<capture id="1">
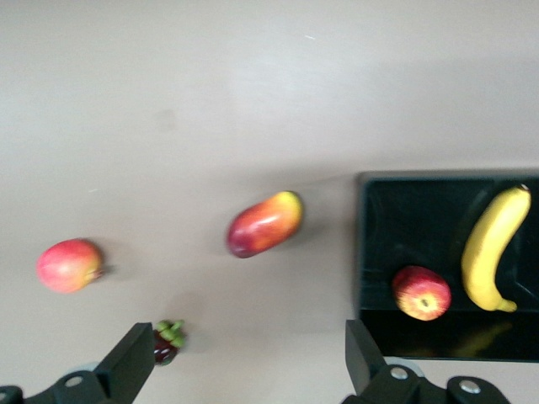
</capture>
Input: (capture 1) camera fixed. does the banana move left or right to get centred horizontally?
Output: Left.
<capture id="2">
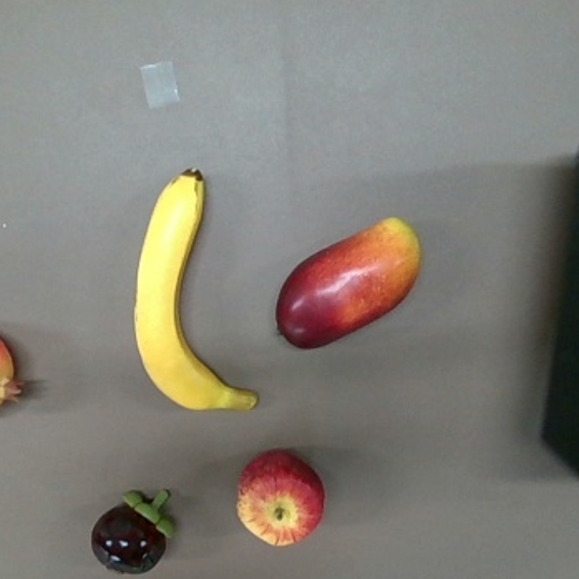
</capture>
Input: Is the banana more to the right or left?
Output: Left.
